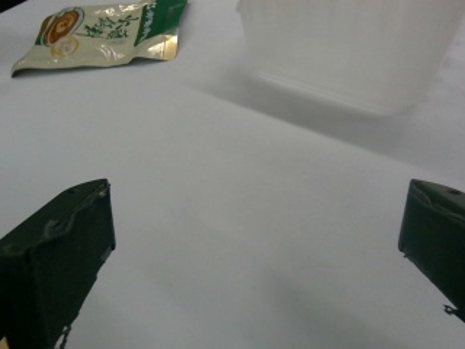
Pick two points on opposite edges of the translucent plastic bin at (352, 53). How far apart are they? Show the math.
True size: about 12.3 cm
Edge pixels: (252, 57), (443, 57)
Apparent size = 443 - 252 = 191 px
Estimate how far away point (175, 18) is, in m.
0.311
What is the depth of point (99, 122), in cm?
24.8
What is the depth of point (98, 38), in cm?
31.9
